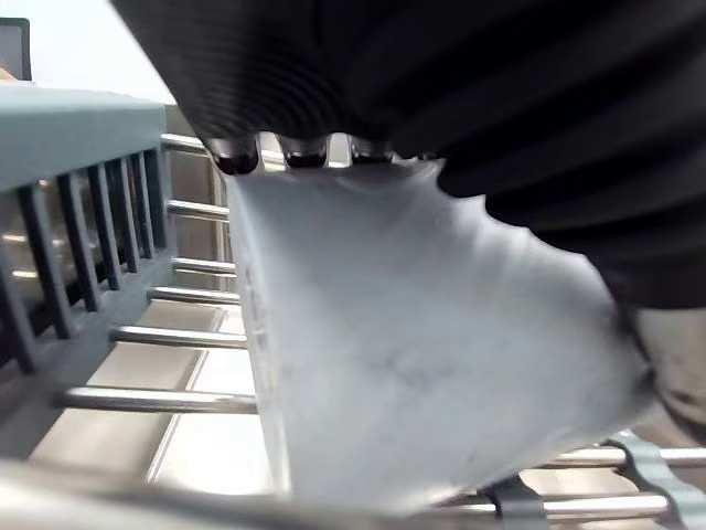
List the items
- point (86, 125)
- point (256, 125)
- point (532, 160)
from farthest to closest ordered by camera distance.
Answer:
point (86, 125) → point (256, 125) → point (532, 160)

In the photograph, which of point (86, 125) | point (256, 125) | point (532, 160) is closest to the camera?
point (532, 160)

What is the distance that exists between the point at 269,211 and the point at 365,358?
48 mm

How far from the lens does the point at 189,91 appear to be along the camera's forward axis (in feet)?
0.224

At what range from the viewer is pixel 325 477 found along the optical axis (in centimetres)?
6.5

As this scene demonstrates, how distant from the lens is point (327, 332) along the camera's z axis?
0.077m

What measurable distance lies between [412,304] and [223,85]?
0.200 ft

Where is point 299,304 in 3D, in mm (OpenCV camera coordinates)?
(-15, 8, 80)

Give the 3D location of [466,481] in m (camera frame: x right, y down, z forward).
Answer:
(0.021, 0.043, 0.069)

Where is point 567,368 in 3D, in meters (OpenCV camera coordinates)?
(0.048, 0.022, 0.078)

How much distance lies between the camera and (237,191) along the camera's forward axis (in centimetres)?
9.7

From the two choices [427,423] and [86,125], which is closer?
[427,423]

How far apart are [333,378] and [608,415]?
6.6 cm

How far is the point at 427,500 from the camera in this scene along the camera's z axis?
0.067 m

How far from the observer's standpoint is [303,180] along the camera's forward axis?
0.097 m

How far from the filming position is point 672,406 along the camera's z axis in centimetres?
7.9

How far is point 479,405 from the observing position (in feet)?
0.237

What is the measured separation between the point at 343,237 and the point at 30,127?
83mm

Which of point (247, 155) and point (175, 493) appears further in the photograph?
point (247, 155)

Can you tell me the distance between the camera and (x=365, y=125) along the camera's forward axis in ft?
0.257

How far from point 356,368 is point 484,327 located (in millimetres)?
32

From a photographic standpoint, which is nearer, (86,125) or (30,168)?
(30,168)

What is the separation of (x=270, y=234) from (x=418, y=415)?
58mm
